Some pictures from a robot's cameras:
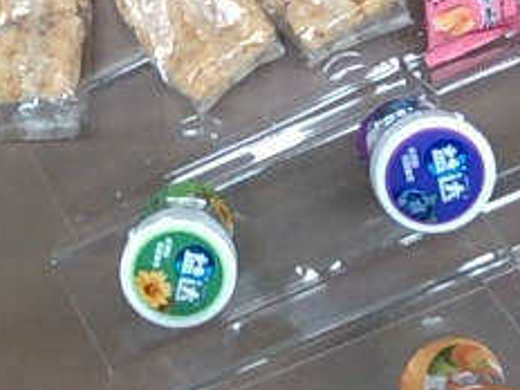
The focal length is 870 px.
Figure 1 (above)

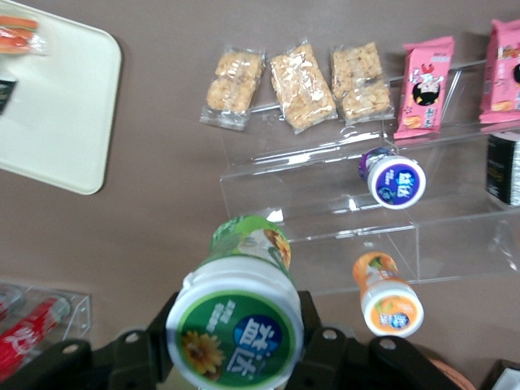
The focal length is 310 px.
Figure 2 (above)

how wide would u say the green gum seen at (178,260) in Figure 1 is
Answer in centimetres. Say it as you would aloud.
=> Five centimetres.
